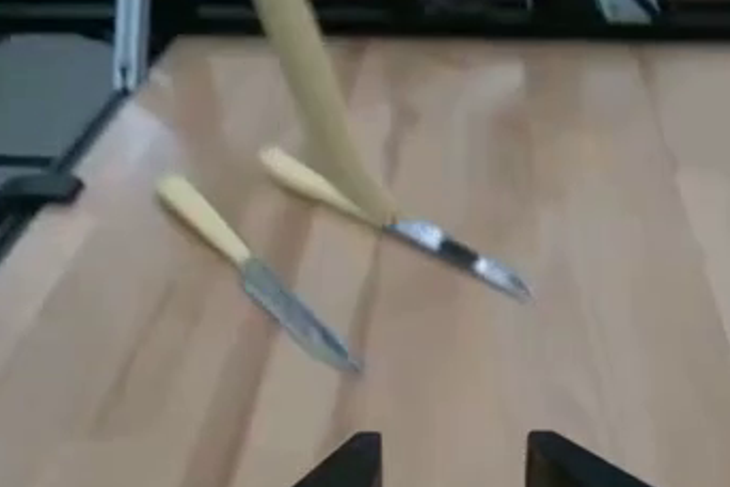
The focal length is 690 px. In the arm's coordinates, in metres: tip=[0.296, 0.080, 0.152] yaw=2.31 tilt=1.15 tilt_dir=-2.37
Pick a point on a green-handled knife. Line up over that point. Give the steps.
Green-handled knife: pixel (180, 195)
Going straight down, the gripper lands: below the picture
Offset right in the picture ≈ -0.151 m
Offset up in the picture ≈ 0.311 m
Picture right, in the arm's axes = (cos(yaw), sin(yaw)) = (cos(2.31), sin(2.31)) = (-0.674, 0.739)
Picture up, in the arm's axes = (-sin(yaw), cos(yaw)) = (-0.739, -0.674)
Move = offset right × picture right + offset up × picture up = -0.151 × (-0.674, 0.739) + 0.311 × (-0.739, -0.674) = (-0.128, -0.321) m
Goal = tip + move = (0.296, 0.080) + (-0.128, -0.321) = (0.168, -0.241) m
Distance to move = √((-0.128)² + (-0.321)²) = 0.346 m
Lined up already (within 0.02 m)? 0.346 ≥ 0.02, so no
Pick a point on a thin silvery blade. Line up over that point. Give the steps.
Thin silvery blade: pixel (308, 332)
Going straight down, the gripper lands: below the picture
Offset right in the picture ≈ -0.061 m
Offset up in the picture ≈ 0.195 m
Picture right, in the arm's axes = (cos(yaw), sin(yaw)) = (cos(2.31), sin(2.31)) = (-0.674, 0.739)
Picture up, in the arm's axes = (-sin(yaw), cos(yaw)) = (-0.739, -0.674)
Move = offset right × picture right + offset up × picture up = -0.061 × (-0.674, 0.739) + 0.195 × (-0.739, -0.674) = (-0.103, -0.177) m
Goal = tip + move = (0.296, 0.080) + (-0.103, -0.177) = (0.193, -0.097) m
Distance to move = √((-0.103)² + (-0.177)²) = 0.205 m
Lined up already (within 0.02 m)? 0.205 ≥ 0.02, so no
